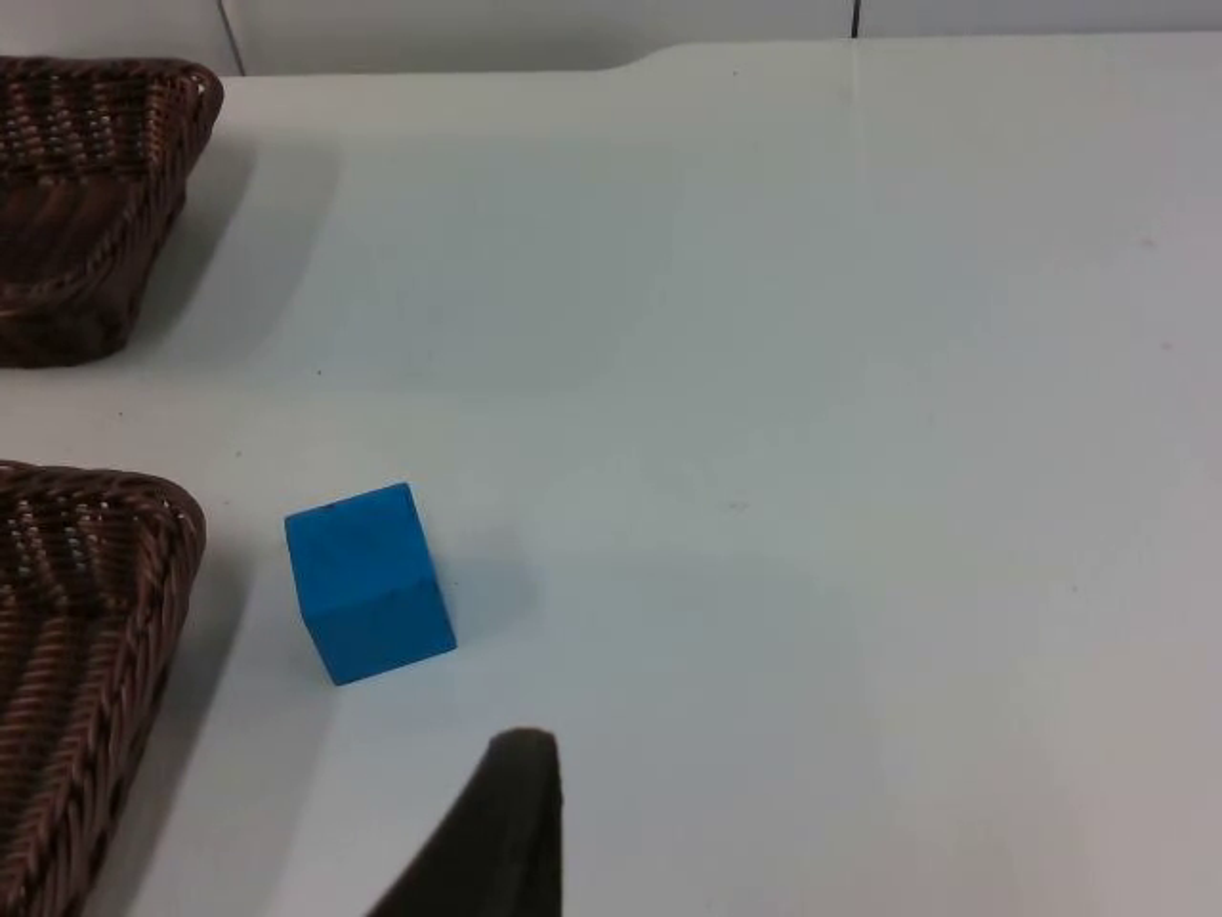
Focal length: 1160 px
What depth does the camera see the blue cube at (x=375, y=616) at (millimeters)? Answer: 421 mm
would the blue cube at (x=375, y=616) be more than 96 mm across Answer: no
